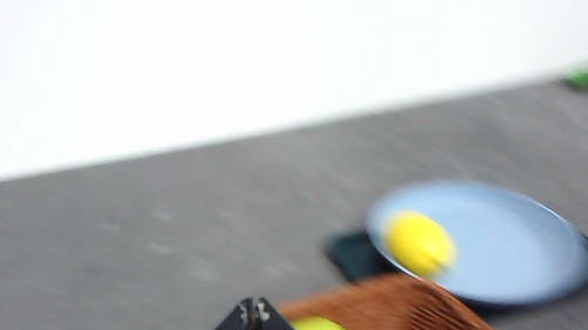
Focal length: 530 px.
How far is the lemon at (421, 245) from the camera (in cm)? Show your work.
Physical span: about 7.0 cm
Endpoints: (394, 218), (444, 268)
Span in the image = sqrt((444 - 394)^2 + (268 - 218)^2) = 71 px
Depth = focal length * physical span / span in the image = 530 * 7.0 / 71 = 52.3 cm
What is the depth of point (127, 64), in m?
0.761
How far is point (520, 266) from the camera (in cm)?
55.0
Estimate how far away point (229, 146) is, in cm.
84.6
